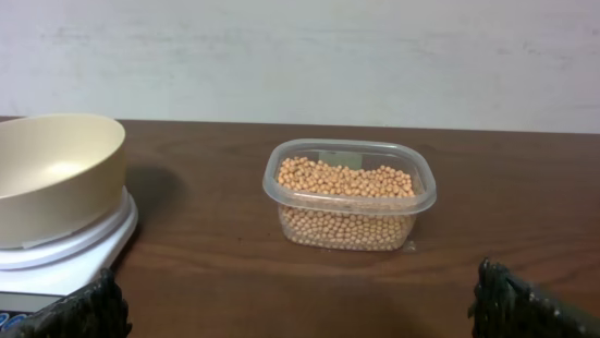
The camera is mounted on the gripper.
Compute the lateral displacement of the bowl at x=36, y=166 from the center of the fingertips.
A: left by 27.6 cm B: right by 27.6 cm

A

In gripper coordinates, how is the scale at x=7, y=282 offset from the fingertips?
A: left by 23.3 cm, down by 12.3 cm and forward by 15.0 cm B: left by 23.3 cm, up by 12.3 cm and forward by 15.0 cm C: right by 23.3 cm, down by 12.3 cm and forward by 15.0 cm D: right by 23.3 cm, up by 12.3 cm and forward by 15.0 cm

A

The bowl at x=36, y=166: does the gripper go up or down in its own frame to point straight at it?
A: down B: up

A

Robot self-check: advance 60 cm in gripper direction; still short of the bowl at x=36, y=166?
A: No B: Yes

A

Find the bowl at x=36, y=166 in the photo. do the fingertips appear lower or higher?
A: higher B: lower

B

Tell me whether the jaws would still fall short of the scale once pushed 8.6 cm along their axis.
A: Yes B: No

A

